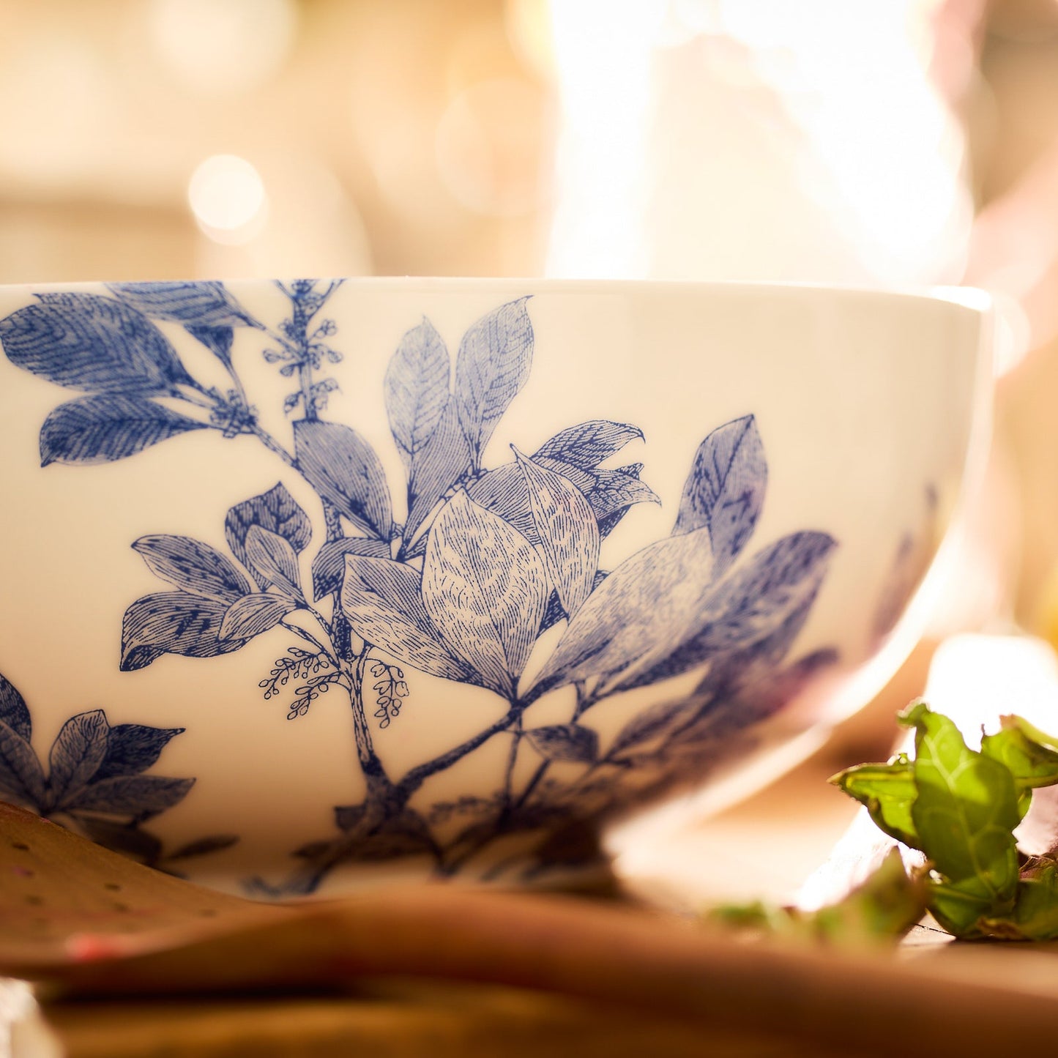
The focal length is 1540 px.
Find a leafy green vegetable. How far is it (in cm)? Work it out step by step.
Position in the image: (844, 917)
Endpoints: (715, 920), (925, 898)
Span in the image = √((925 − 715)² + (920 − 898)²) = 211 px
Real span ≈ 3.5 cm
Distance from the camera = focal length × real span / span in the image = 1540 × 3.5 / 211 = 25.5 cm
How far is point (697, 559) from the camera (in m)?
0.332
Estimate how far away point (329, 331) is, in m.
0.311
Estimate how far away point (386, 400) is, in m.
0.312
